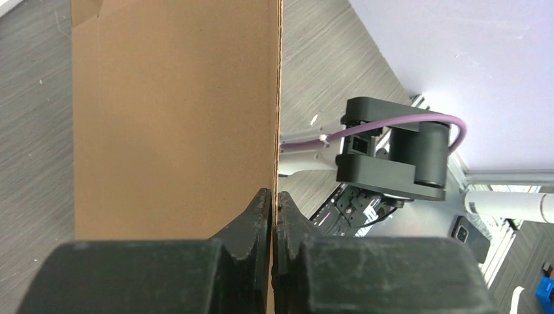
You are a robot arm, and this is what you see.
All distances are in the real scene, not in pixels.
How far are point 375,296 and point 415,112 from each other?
Between point 375,296 and point 415,112, the distance is 307 mm.
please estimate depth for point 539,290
Point 539,290 sits 2209 mm from the camera.
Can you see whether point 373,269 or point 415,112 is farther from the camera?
Depth comparison of point 373,269 and point 415,112: the farther is point 415,112.
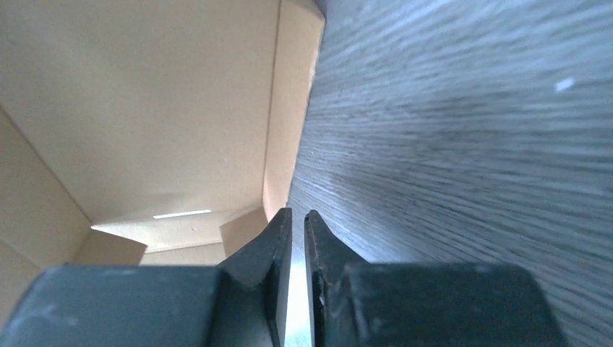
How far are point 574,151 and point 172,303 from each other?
Between point 574,151 and point 172,303, the distance is 70 mm.
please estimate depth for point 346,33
Point 346,33 sits 124 mm from the camera.
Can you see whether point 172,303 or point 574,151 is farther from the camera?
Depth comparison of point 172,303 and point 574,151: the farther is point 574,151.
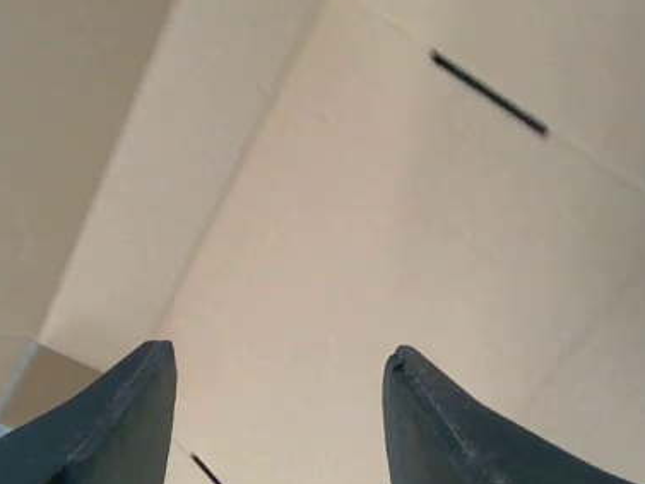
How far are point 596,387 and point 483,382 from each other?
Between point 596,387 and point 483,382, the distance is 48 mm.
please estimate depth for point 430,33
Point 430,33 sits 336 mm from the camera.
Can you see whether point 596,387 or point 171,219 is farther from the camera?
Depth comparison of point 596,387 and point 171,219: the farther is point 171,219.
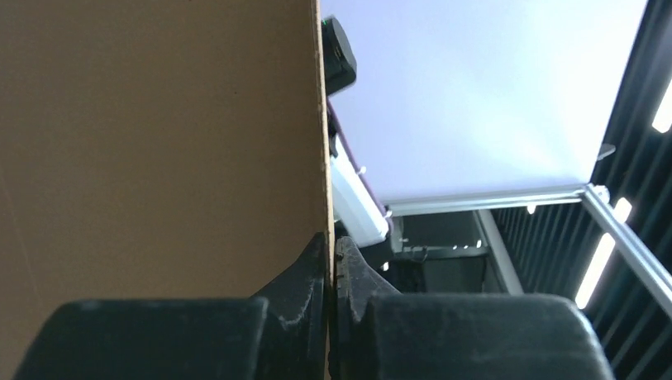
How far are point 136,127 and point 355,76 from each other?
Between point 136,127 and point 355,76, the distance is 283 mm.
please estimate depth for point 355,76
Point 355,76 sits 391 mm from the camera.
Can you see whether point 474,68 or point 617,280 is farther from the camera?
Depth comparison of point 474,68 and point 617,280: the farther is point 617,280.
